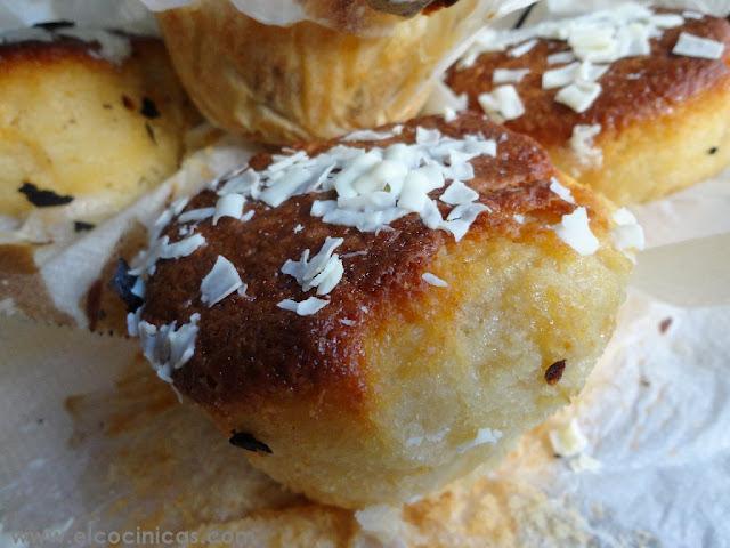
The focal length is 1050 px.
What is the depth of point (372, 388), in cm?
13.1
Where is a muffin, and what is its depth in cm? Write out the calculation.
Pixel: (382, 305)
Endpoints: (140, 341), (629, 264)
Span in the image = √((629 - 140)² + (341 - 264)²) = 495 px
Physical span ≈ 6.5 cm
Depth = focal length × physical span / span in the image = 1050 × 6.5 / 495 = 13.8 cm
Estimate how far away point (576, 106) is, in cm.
18.8
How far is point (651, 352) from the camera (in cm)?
17.6
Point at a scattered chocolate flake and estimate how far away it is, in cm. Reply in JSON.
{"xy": [42, 196], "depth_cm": 17.4}
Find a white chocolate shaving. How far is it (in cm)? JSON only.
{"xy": [165, 343], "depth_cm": 14.4}
